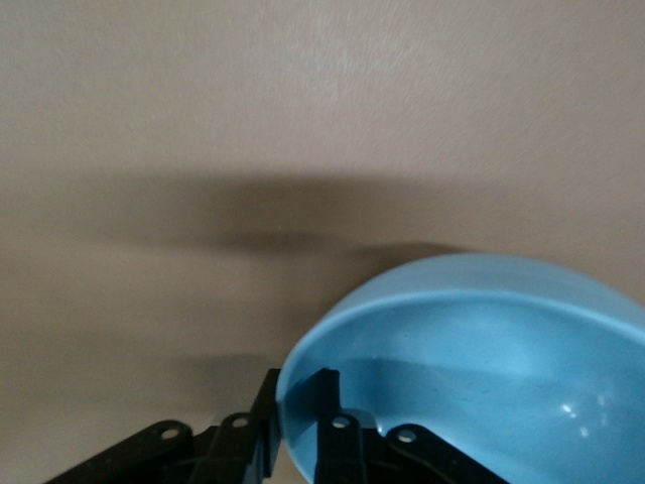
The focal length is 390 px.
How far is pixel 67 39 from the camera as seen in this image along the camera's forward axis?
13.0cm

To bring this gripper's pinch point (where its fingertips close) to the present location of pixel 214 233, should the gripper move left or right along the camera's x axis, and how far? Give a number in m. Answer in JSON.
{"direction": "left", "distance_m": 0.032}

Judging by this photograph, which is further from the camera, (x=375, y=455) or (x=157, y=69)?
(x=157, y=69)

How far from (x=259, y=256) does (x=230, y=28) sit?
0.261 feet

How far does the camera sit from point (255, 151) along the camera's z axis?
5.50 inches

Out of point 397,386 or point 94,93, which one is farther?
point 397,386

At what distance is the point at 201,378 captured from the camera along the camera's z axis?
0.555 ft

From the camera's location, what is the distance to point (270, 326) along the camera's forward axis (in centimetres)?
16.1

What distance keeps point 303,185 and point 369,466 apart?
9.2 cm

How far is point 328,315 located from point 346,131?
0.208 ft

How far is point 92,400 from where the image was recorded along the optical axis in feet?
0.572

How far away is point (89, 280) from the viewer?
0.157m

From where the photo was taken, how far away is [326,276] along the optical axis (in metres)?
0.153

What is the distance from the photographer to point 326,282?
0.154m

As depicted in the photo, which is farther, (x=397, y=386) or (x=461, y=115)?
(x=397, y=386)

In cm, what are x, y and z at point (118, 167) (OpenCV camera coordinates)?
(-7.6, -2.9, 14.3)

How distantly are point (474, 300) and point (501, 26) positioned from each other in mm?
96

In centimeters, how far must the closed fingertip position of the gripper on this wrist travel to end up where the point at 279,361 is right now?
1.6

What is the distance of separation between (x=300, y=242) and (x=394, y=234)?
0.036m

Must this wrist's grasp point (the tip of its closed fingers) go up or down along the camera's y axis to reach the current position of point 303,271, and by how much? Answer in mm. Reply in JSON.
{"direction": "up", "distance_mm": 52}

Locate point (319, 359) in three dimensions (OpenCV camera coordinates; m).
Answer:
(-0.002, 0.042, 0.145)

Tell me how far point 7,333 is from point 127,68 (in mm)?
123

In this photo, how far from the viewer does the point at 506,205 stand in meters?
0.143

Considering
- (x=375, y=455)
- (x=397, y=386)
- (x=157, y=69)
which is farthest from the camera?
(x=397, y=386)

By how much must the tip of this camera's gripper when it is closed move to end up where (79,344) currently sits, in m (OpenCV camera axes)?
(-0.095, -0.020, 0.001)

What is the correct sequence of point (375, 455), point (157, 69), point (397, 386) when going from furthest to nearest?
point (397, 386), point (157, 69), point (375, 455)

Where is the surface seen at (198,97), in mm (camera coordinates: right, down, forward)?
(-44, -52, 135)
